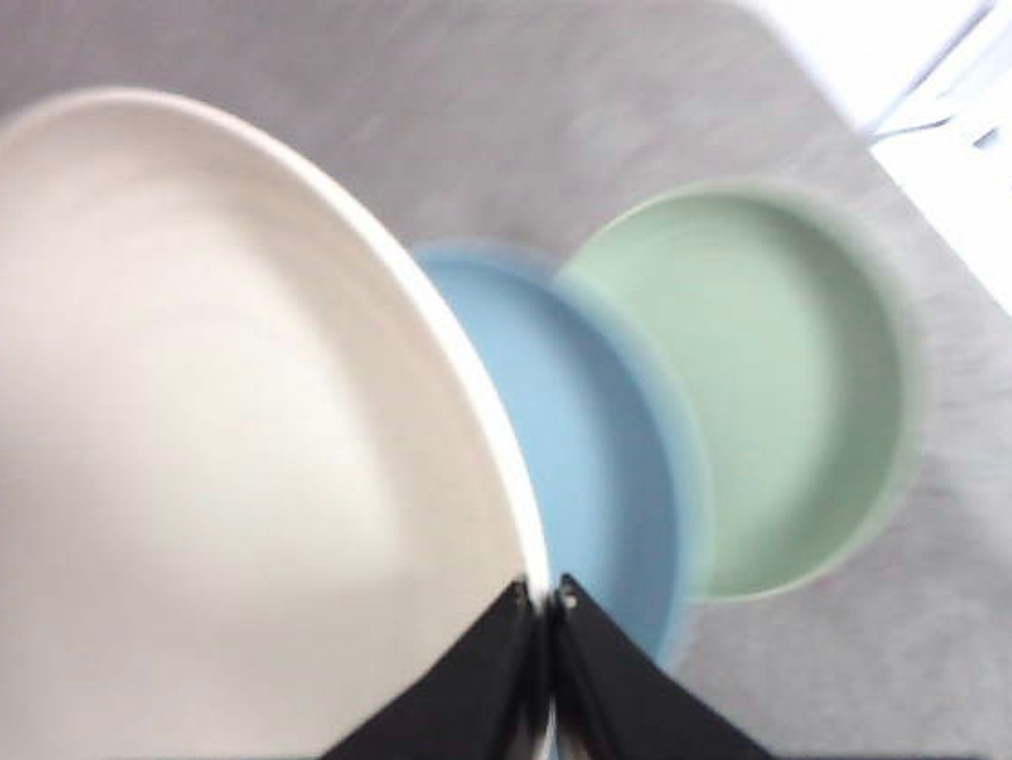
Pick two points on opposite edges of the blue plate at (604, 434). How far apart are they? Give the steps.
Actual size ≈ 14.1 cm
Edge pixels: (512, 249), (677, 628)
Size in pixels = √((677 - 512)² + (628 - 249)²) = 413 px
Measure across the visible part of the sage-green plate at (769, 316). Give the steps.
Actual size ≈ 18.3 cm
Edge pixels: (691, 188), (845, 556)
Size in pixels = √((845 - 691)² + (556 - 188)²) = 399 px
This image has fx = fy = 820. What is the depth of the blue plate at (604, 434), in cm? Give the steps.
Distance = focal length · actual size / size in pixels = 820 · 14.1 / 413 = 28.0 cm
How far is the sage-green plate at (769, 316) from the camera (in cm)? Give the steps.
Distance = focal length · actual size / size in pixels = 820 · 18.3 / 399 = 37.6 cm
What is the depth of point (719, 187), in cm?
37.8
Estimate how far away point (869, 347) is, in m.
0.384
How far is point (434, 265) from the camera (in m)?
0.302
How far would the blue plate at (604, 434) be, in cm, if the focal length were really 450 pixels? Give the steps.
Distance = focal length · actual size / size in pixels = 450 · 14.1 / 413 = 15.4 cm
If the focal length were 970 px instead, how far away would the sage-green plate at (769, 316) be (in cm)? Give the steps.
Distance = focal length · actual size / size in pixels = 970 · 18.3 / 399 = 44.5 cm
